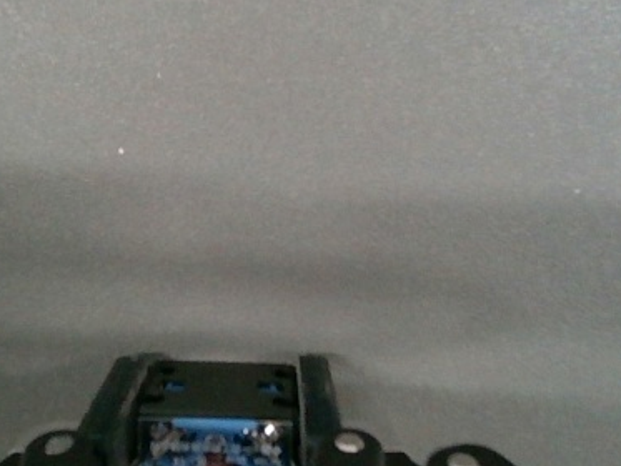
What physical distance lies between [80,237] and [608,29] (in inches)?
5.29

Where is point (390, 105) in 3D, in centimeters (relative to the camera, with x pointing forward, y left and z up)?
(15.2, -1.9, 3.0)

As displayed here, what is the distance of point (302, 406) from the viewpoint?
141mm

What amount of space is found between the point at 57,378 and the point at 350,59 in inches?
4.26

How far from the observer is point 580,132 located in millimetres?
156

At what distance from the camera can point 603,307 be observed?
16.6cm

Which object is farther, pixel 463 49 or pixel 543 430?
pixel 543 430

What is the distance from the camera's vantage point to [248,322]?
16.2cm

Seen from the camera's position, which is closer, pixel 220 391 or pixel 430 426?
pixel 220 391

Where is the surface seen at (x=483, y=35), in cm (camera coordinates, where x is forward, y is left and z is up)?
(15.0, -4.0, 4.6)

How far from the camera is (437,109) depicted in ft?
0.50

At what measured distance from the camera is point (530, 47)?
152 mm

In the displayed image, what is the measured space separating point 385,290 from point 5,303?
95 mm

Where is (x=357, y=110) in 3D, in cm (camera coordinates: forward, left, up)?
(15.2, -1.1, 2.9)

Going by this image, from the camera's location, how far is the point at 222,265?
0.16m

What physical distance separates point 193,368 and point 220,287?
0.02 m

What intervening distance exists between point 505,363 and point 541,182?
4.6cm

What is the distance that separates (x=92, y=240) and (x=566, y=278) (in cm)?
11.6

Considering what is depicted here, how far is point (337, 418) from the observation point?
0.14 metres

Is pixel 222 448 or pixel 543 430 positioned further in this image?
pixel 543 430

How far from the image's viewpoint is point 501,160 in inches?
6.17
